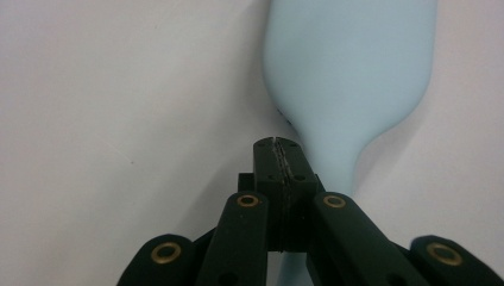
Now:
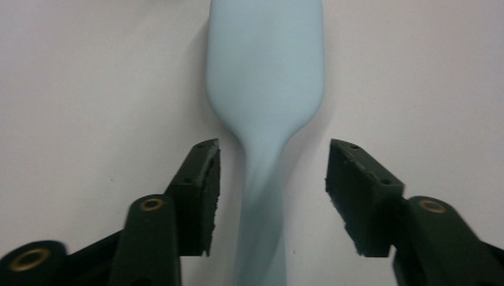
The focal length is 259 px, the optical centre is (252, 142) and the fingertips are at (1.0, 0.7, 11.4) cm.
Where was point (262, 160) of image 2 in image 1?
[331, 169]
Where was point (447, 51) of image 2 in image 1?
out of view
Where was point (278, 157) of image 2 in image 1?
[354, 167]
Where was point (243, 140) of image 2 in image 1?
[307, 141]
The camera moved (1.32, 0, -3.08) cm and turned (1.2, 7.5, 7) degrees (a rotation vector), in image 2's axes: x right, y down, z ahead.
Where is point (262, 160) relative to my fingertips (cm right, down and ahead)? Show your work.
Same point in image 1: (331, 169)
Lens distortion: small
Corrected for the turn = (331, 169) rotated by (-1.2, -7.5, -7) degrees = (298, 166)
Disparity in x = 298 - 262 = 36 px
Pixels from centre = 298 - 252 = 46 px
Depth = (focal length * move right - pixels from centre * move ahead) / disparity = (259 * 1.32 - 46 * (-3.08)) / 36 = (341.88 - (-141.68)) / 36 = 483.56 / 36 = 13.4 cm
Right of the camera = (x - centre x) * depth / focal length = (262 - 252) * 13.4 / 259 = 0.5 cm
Down from the camera = (y - centre y) * depth / focal length = (160 - 142) * 13.4 / 259 = 0.9 cm
From the fingertips = (right, down, depth) - fingertips = (0.5, 0.9, 13.4) - (1.0, 0.7, 11.4) = (-0.5, 0.2, 2.0) cm
Between the fingers? no
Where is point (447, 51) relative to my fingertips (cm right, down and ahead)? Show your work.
Same point in image 1: out of view, so can't triangulate
Depth by eye ≈ 19.8 cm
Right of the camera ≈ 15.1 cm
Down from the camera ≈ -7.0 cm
From the fingertips = (right, down, depth) - fingertips = (15.1, -7.0, 19.8) - (1.0, 0.7, 11.4) = (14.1, -7.7, 8.4) cm
Between the fingers? no
